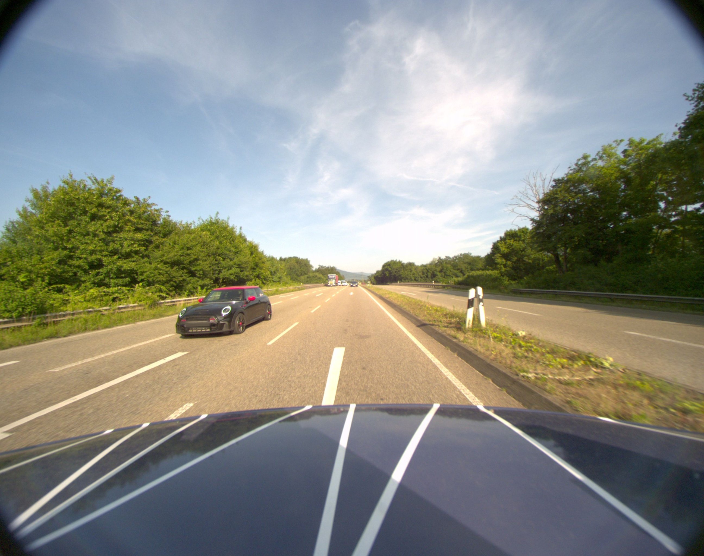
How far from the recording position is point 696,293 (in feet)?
43.8

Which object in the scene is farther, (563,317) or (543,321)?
(563,317)

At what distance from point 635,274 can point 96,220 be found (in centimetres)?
3368

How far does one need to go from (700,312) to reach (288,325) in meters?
17.9

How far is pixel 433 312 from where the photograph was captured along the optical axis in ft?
31.2

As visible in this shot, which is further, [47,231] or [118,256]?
[118,256]

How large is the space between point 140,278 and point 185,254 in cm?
364

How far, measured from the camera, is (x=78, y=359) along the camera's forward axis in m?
5.97

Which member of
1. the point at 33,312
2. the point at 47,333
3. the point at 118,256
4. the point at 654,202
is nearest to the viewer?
the point at 33,312

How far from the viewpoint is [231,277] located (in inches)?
922

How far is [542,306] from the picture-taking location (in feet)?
48.2

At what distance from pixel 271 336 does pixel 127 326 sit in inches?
290

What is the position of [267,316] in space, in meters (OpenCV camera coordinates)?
(-3.41, 1.41, 9.87)

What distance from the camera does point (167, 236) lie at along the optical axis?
61.3 ft

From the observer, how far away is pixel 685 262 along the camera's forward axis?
52.8 feet

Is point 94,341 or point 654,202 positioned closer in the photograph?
point 94,341

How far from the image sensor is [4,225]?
12.3m

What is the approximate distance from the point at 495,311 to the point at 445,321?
198 inches

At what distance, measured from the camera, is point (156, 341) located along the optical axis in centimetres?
749

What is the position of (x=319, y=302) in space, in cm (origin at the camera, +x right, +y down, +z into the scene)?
(-255, 163, 1837)

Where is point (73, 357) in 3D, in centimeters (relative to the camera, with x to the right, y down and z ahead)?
(-702, 191, 619)

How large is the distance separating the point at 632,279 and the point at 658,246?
40.7 ft

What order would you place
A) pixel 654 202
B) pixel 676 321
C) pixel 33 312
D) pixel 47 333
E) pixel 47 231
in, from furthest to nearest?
pixel 654 202, pixel 47 231, pixel 676 321, pixel 47 333, pixel 33 312
